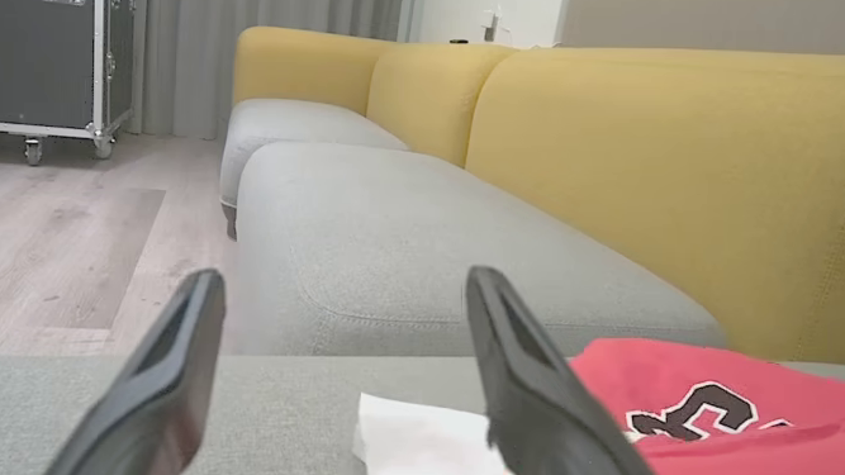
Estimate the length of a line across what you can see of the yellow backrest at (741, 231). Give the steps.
Real size ≈ 40.3 cm
Endpoints: (727, 334), (767, 53)
Size in pixels = √((767 − 727)² + (334 − 53)²) = 284 px
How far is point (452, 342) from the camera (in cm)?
67.3
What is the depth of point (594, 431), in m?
0.071
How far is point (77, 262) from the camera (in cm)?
155.6
